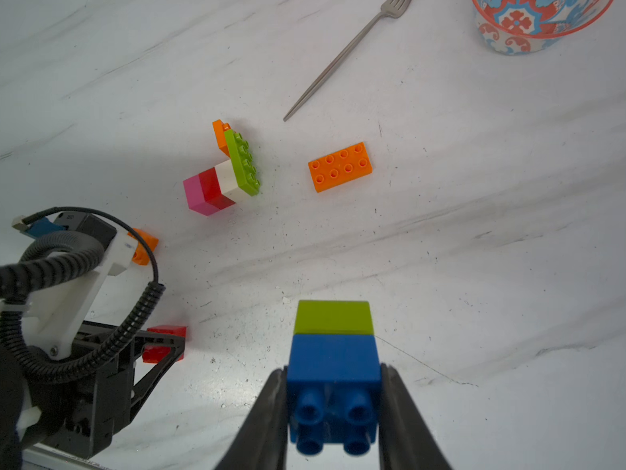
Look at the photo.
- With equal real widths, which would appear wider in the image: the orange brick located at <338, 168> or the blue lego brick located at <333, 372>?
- the blue lego brick
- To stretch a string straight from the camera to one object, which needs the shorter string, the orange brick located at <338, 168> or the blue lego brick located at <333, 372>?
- the blue lego brick
